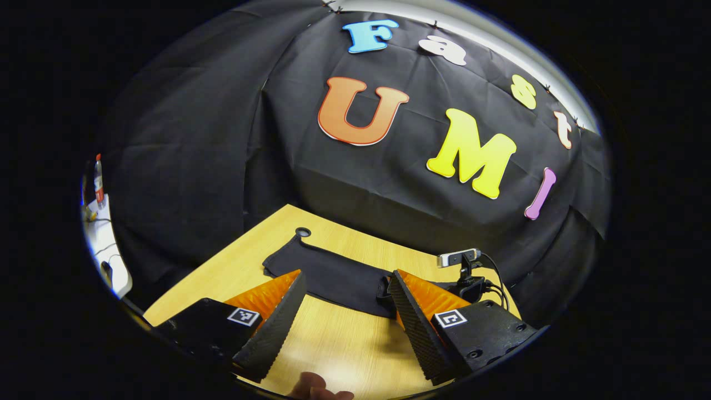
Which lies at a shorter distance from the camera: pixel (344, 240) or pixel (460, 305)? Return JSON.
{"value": "pixel (460, 305)"}
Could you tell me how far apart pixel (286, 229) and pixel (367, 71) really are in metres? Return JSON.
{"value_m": 0.718}
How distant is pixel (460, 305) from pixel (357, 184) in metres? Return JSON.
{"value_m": 0.586}
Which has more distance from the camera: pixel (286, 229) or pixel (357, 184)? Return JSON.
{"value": "pixel (357, 184)"}
